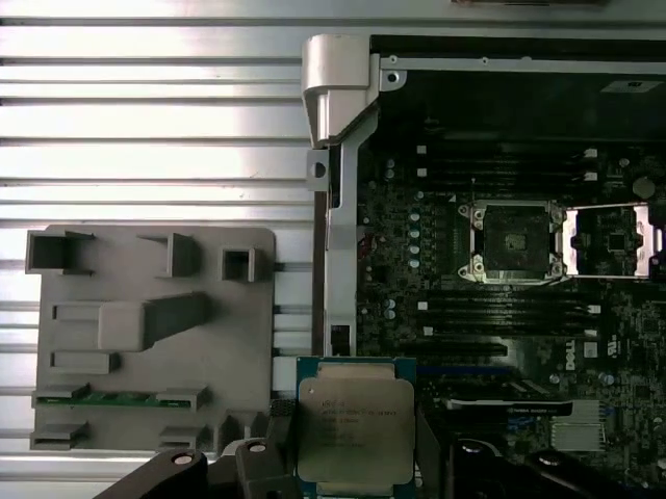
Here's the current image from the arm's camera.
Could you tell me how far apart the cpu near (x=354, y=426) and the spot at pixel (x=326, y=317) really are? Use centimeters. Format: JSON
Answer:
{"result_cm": 8}
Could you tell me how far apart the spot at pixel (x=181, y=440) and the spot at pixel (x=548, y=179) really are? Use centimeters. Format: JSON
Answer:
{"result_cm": 40}
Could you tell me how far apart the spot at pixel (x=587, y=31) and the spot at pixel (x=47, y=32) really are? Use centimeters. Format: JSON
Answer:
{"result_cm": 53}
